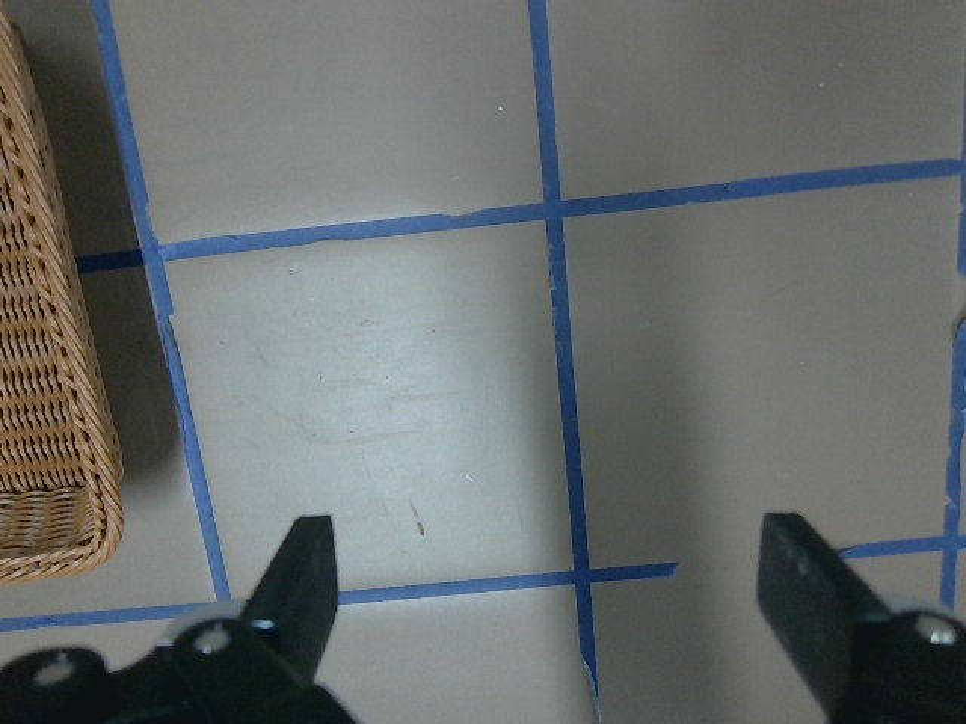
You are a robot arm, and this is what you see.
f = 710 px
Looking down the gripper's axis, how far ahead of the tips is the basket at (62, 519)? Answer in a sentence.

The forward distance from the fingertips along the gripper's axis to the basket at (62, 519) is 0.233 meters.

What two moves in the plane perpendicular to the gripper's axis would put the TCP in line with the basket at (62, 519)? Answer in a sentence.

It's 0.272 meters to the left and 0.107 meters down in the gripper's frame.

